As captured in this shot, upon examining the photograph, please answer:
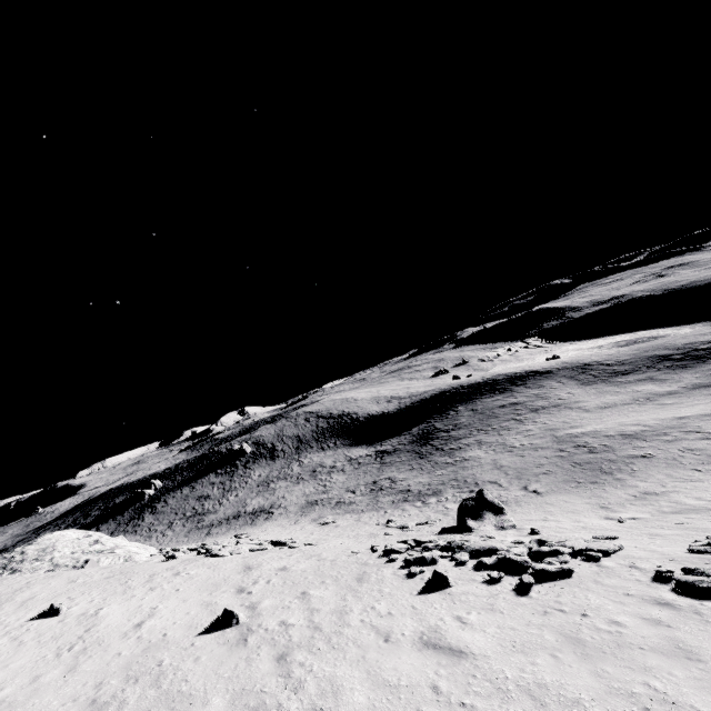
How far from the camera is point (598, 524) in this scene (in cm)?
1845

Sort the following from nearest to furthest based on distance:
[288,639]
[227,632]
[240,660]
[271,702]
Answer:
[271,702] → [240,660] → [288,639] → [227,632]

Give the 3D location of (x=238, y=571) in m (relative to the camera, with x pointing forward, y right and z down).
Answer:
(16.53, -5.45, 10.05)

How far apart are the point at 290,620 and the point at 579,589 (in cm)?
846

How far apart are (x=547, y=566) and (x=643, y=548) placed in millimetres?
4846

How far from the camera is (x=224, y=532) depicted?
166 feet

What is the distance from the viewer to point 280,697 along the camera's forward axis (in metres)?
7.37

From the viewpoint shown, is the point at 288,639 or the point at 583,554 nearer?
the point at 288,639

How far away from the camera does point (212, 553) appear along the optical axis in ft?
68.9

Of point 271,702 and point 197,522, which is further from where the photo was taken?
point 197,522

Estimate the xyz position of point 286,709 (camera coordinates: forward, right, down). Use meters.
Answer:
(7.02, -1.37, 6.99)

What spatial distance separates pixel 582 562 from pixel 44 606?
2057 cm

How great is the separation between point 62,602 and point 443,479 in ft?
105

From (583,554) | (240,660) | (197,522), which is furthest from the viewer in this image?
(197,522)

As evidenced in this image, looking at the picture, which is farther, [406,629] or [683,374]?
[683,374]

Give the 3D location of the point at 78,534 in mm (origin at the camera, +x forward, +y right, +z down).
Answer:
(24922, -19431, 12578)

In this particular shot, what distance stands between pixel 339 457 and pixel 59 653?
64673 millimetres

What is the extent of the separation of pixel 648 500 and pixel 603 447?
10.4 metres

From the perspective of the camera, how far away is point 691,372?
46.9m

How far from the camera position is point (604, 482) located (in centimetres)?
2455

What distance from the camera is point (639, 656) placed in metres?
7.06

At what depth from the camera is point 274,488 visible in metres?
66.0

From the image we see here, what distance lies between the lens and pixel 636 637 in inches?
302
